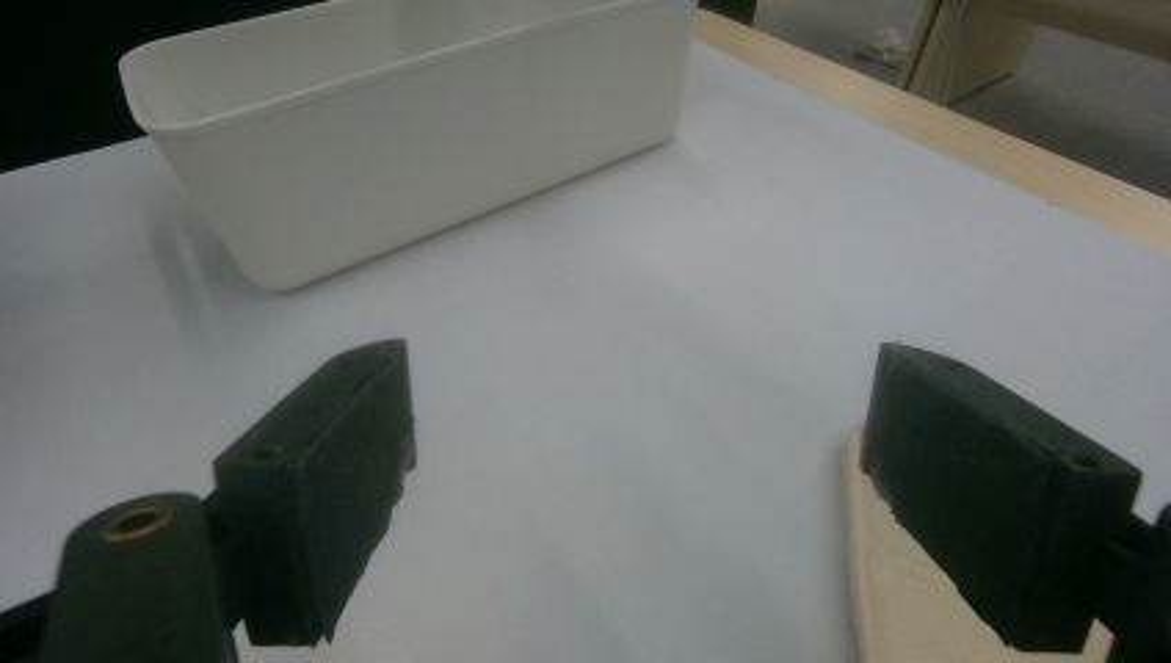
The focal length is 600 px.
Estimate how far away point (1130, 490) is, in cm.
6.2
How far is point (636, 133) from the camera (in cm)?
35.2
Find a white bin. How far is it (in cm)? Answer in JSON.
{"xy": [354, 120], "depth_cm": 25.2}
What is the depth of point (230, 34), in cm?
31.1
